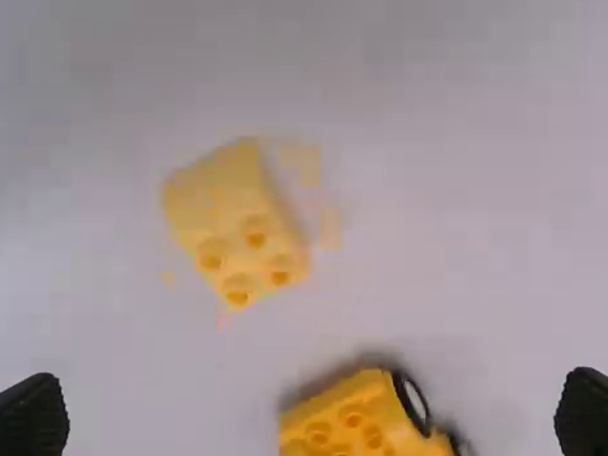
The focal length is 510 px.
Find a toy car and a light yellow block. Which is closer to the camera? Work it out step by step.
Toy car: pixel (362, 443), depth ≈ 20.2 cm
Light yellow block: pixel (228, 214), depth ≈ 15.3 cm
Depths: 15.3 < 20.2
Answer: light yellow block
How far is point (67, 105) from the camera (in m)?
0.158
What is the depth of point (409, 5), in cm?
14.7
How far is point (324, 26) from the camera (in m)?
0.149
